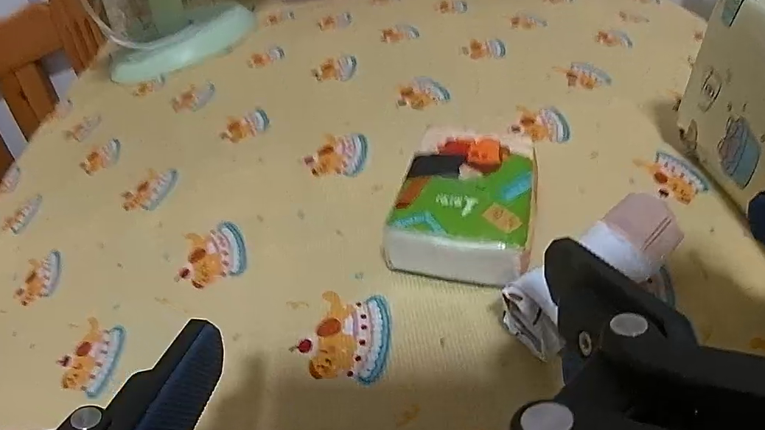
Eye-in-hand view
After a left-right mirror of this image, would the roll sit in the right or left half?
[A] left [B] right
A
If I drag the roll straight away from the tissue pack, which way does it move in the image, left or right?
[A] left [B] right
B
